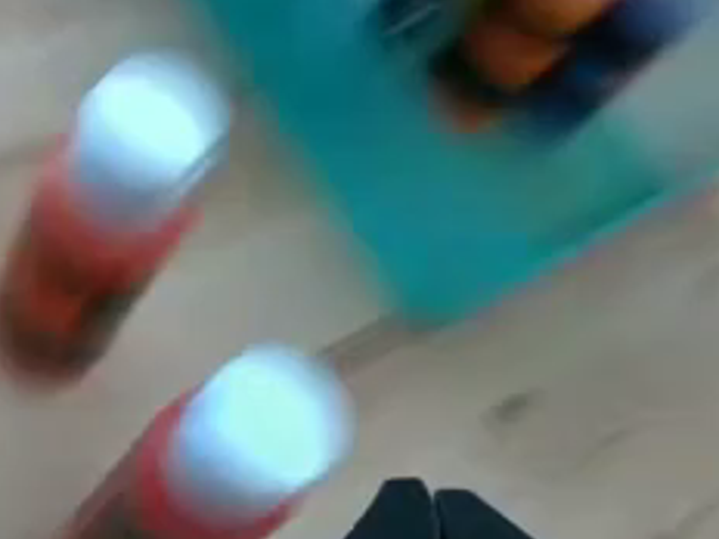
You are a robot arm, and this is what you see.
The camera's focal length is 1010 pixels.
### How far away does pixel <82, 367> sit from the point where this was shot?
26.4 cm

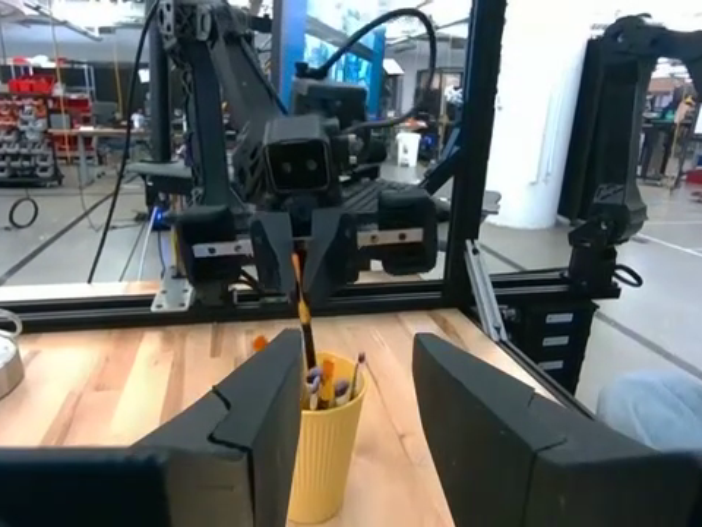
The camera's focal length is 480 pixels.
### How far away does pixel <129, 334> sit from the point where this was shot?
59.6 cm

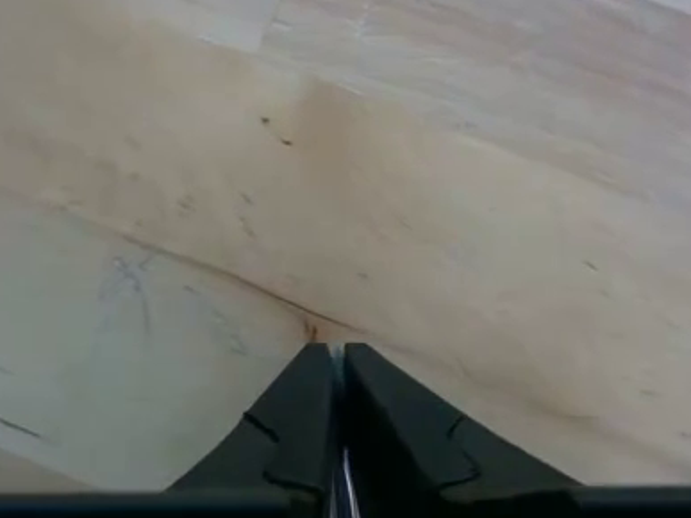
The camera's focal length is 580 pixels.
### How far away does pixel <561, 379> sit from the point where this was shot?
11.5 cm

